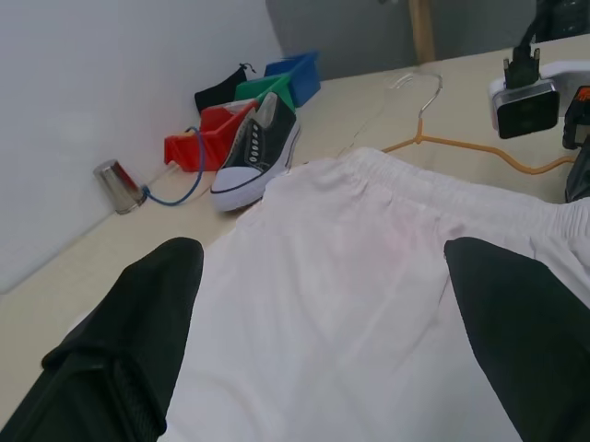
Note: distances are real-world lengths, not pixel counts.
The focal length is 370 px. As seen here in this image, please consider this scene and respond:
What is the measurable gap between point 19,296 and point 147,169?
305 millimetres

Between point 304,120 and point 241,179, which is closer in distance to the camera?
point 241,179

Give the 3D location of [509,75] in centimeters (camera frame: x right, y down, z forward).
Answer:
(15.6, -10.8, 26.0)

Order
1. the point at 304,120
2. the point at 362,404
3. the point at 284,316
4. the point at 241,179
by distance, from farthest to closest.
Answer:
1. the point at 304,120
2. the point at 241,179
3. the point at 284,316
4. the point at 362,404

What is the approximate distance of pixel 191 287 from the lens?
9.2cm

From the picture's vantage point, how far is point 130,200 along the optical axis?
0.652m

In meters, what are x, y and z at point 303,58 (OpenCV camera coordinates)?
(0.019, -0.359, 0.785)

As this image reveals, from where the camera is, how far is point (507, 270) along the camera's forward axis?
0.252 ft

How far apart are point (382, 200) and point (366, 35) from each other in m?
0.662

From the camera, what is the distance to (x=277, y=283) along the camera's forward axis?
0.347m

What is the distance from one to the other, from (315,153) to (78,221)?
431 mm

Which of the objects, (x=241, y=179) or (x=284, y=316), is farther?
(x=241, y=179)

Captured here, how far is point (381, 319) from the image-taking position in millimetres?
272

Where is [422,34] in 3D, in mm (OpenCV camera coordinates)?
(261, -386, 733)

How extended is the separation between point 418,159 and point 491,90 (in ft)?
0.567

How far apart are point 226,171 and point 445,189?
0.294 m

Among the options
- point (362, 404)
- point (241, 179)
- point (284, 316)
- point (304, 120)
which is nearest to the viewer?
point (362, 404)

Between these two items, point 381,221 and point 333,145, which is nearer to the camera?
point 381,221

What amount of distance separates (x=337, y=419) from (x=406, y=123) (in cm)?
44.1

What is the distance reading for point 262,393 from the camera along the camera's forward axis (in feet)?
0.858

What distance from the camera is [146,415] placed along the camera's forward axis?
0.067 metres

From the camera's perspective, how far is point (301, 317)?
0.305 meters

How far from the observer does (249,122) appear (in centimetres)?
57.3
